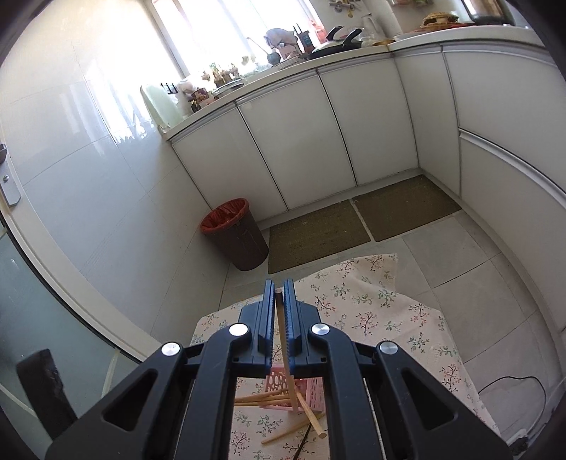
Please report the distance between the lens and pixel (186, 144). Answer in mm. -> About 956 millimetres.
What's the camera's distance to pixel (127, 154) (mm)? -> About 654 millimetres.
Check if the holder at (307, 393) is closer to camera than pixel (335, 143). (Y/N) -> Y.
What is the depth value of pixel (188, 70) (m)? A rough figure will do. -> About 1.20 metres.
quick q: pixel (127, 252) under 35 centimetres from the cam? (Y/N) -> N.
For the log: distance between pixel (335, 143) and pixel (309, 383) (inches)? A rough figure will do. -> About 39 inches.
